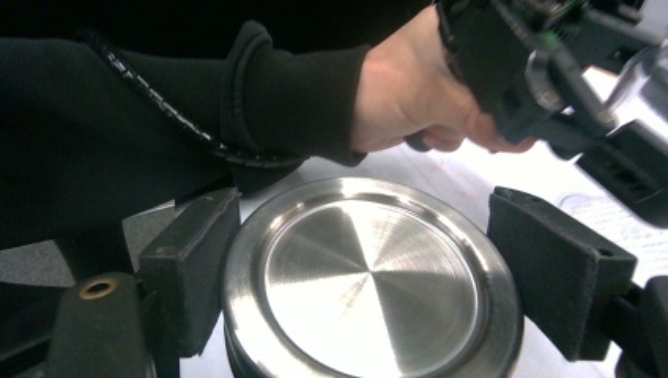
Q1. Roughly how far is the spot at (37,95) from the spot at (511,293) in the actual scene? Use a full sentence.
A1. The Euclidean distance from the spot at (37,95) to the spot at (511,293) measures 9.9 inches.

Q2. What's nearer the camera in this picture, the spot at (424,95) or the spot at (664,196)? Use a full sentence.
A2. Of the spot at (424,95) and the spot at (664,196), the shallower in depth is the spot at (664,196).

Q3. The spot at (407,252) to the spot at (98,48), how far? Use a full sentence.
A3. distance from the spot at (407,252) to the spot at (98,48) is roughly 8.2 inches

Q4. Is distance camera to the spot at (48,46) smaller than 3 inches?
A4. Nope

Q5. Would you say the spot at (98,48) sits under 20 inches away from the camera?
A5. Yep

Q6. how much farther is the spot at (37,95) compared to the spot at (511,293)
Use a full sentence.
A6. From the camera, the spot at (37,95) is more distant than the spot at (511,293) by 4.6 inches.

